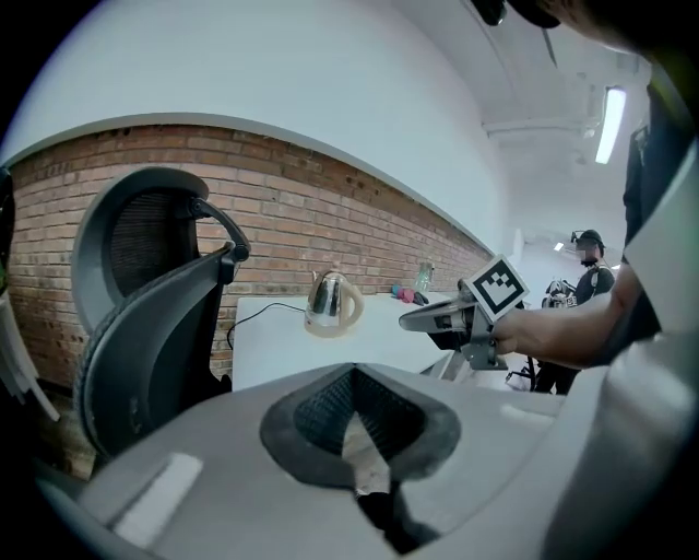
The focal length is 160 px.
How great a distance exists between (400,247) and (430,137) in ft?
2.685

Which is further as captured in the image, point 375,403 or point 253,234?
point 253,234

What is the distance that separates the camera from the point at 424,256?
4.329 ft

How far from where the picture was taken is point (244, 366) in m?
0.313

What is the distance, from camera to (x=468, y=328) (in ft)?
0.662

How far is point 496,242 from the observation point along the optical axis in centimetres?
222.4

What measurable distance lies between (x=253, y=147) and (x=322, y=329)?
780 millimetres

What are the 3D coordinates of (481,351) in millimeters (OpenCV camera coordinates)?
(187, 105, 194)

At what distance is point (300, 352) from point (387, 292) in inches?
33.69

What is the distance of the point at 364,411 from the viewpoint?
9.0 cm

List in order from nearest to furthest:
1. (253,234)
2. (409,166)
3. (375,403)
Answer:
(375,403), (253,234), (409,166)

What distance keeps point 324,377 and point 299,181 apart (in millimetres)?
799

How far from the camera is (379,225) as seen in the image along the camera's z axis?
975 mm

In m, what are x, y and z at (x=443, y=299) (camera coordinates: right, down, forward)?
(0.806, 0.170, 1.351)

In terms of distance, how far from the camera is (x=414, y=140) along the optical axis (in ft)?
2.565

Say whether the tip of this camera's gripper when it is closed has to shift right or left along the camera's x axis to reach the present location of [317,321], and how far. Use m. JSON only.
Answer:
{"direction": "left", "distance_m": 0.122}

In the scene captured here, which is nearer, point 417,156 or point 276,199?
point 276,199

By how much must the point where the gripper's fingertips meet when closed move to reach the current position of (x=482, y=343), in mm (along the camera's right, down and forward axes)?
(175, 38, 80)

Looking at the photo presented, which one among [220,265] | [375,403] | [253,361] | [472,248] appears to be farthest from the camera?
[472,248]

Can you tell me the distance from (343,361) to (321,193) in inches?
28.57

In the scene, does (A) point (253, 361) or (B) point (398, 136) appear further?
(B) point (398, 136)

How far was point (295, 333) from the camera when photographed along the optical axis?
50.3 cm

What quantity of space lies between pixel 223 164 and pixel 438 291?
1939mm

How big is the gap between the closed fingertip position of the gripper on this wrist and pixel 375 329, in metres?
0.544

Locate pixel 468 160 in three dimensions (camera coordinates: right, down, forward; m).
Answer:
(1.100, -1.153, 1.179)

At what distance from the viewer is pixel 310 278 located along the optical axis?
0.823 meters

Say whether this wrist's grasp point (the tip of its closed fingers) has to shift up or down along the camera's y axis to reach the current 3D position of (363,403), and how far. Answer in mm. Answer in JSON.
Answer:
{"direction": "down", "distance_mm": 27}
